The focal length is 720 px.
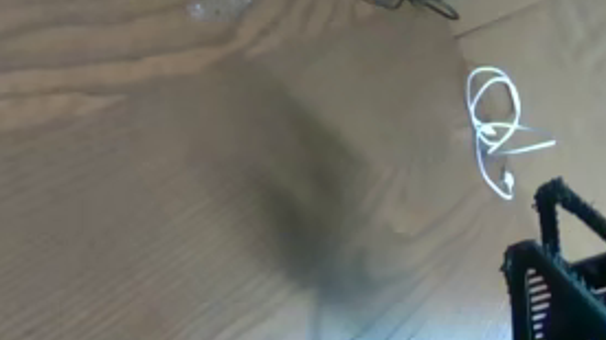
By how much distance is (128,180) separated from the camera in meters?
0.407

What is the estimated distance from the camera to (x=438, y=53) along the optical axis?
0.892 meters

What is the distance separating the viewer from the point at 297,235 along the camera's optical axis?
0.530 meters

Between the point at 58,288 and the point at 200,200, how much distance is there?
124 mm

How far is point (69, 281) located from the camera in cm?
35.5

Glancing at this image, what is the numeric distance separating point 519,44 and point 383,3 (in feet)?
0.782

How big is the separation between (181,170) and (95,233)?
0.084m

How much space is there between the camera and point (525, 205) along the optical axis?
99.1 cm

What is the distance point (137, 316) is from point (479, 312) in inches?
18.00

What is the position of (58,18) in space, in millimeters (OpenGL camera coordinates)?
(-141, 87, -399)

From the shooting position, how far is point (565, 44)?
0.909 meters

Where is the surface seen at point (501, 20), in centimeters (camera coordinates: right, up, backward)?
(25.8, 19.5, -93.1)

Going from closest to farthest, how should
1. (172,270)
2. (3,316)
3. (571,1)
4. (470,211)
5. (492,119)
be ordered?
1. (3,316)
2. (172,270)
3. (470,211)
4. (571,1)
5. (492,119)

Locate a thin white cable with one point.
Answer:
(501, 137)

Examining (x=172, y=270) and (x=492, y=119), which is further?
(x=492, y=119)

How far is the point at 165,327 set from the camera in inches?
15.71

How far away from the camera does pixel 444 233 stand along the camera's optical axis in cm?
73.8

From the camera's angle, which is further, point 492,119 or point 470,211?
point 492,119
